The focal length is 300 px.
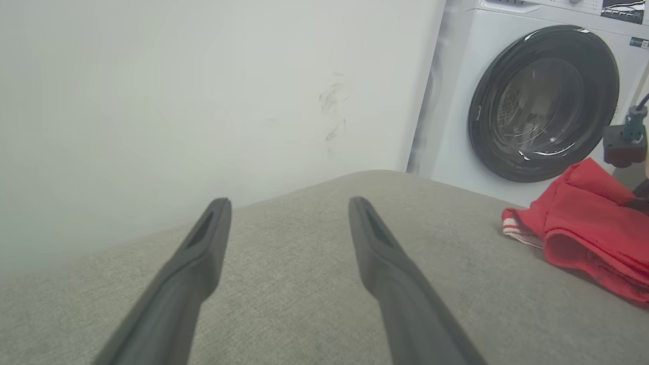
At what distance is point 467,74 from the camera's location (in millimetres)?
942

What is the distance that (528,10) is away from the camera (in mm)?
832

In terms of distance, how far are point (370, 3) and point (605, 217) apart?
0.641m

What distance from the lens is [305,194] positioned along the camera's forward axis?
0.430 metres

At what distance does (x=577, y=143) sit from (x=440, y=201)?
76.7cm

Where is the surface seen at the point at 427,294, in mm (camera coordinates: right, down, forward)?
(23, 25, 69)

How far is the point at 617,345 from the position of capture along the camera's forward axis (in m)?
0.211

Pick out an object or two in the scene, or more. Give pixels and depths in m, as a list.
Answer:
- white washing machine (545, 98): 0.969 m
- white wall (156, 86): 0.410 m
- garment (600, 238): 0.285 m

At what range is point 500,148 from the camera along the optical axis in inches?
39.24

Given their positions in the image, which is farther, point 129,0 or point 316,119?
point 316,119

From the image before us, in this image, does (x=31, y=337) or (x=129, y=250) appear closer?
(x=31, y=337)

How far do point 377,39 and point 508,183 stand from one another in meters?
0.643

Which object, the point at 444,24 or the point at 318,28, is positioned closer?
the point at 318,28

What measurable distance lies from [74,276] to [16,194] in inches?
8.17

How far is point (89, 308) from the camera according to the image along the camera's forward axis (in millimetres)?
180

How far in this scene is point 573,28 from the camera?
0.820m

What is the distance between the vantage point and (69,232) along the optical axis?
0.370 m

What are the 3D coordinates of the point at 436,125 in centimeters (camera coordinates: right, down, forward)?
(37.8, -19.4, 104.8)
